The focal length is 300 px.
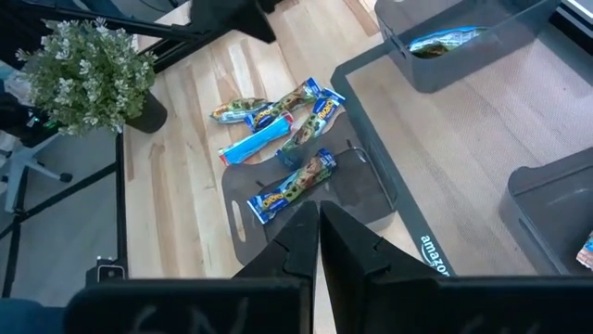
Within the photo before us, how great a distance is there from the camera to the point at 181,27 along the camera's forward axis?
61.4 centimetres

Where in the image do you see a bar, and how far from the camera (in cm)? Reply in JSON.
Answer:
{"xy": [445, 40], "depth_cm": 41.5}

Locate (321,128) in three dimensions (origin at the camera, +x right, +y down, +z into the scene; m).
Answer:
(0.040, -0.054, 0.451)

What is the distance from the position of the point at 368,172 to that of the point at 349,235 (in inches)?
13.59

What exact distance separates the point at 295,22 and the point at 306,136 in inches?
10.59

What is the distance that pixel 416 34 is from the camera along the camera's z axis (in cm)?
47.0

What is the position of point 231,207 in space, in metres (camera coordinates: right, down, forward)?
(-0.080, 0.054, 0.385)

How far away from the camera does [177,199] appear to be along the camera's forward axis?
0.51 meters

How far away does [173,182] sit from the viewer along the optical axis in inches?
20.77

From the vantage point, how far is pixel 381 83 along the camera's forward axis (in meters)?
0.46

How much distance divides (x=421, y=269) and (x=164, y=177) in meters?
0.54

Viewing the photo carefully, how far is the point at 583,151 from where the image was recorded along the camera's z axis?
0.33 m

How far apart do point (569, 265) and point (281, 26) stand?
55.8 centimetres

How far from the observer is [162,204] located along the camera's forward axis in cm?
51.6

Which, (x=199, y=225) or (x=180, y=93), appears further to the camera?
(x=180, y=93)

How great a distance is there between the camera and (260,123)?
1.579ft

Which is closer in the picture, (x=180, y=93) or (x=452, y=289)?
(x=452, y=289)

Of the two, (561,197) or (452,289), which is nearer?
(452,289)
